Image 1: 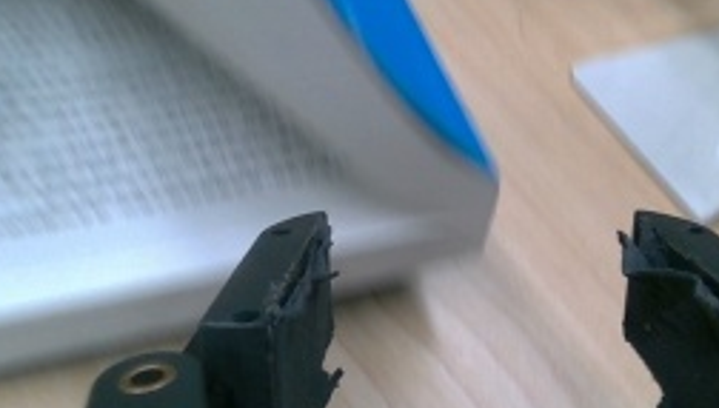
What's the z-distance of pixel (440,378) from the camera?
161 millimeters.

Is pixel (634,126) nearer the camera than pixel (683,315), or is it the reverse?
Pixel (683,315).

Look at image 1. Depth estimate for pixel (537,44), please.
254 millimeters.

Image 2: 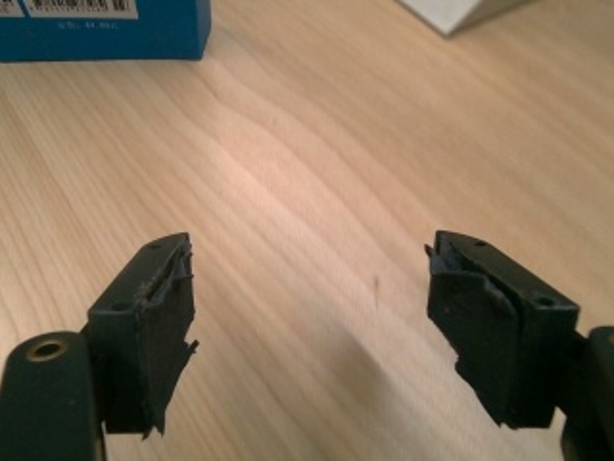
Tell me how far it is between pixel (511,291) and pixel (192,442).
99 millimeters.

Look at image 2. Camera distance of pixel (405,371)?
139 millimeters.

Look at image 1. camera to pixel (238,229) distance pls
173 millimeters.

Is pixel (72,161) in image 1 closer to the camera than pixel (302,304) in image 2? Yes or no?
No.

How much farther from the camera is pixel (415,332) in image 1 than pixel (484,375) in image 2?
88 millimeters.

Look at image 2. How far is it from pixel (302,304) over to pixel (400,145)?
87 millimeters.

